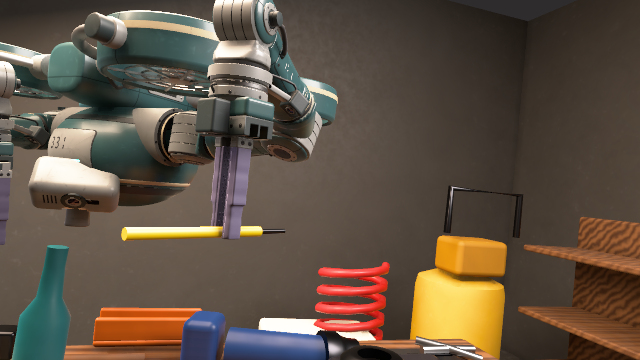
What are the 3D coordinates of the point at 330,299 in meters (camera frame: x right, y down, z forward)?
(0.072, 0.824, 3.060)

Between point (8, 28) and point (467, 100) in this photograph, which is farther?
point (467, 100)

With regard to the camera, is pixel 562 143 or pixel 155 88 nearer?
pixel 155 88

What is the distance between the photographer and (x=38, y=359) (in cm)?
66.4

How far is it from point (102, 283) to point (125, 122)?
2134 mm

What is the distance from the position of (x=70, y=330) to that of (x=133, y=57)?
2.520m

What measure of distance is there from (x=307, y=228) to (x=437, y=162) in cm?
110.8

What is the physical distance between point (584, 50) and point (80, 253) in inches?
136.70

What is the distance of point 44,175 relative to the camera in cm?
75.8

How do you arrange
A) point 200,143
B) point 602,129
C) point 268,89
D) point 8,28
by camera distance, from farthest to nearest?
1. point 602,129
2. point 8,28
3. point 200,143
4. point 268,89

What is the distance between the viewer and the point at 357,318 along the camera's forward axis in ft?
10.255

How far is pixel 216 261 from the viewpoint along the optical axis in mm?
2815

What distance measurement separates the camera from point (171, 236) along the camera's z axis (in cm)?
43.2

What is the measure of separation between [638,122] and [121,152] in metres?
2.889

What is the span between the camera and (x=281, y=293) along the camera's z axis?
2951mm

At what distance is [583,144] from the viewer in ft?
9.680

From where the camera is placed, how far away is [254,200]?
2884mm

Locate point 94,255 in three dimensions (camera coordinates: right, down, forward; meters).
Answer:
(-1.320, 0.442, 2.596)

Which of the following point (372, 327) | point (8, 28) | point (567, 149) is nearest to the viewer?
point (372, 327)

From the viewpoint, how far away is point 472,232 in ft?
11.201

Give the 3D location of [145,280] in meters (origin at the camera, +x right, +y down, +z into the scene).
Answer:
(-1.056, 0.608, 2.685)

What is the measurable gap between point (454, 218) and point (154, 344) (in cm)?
277.7

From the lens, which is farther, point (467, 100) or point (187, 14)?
point (467, 100)
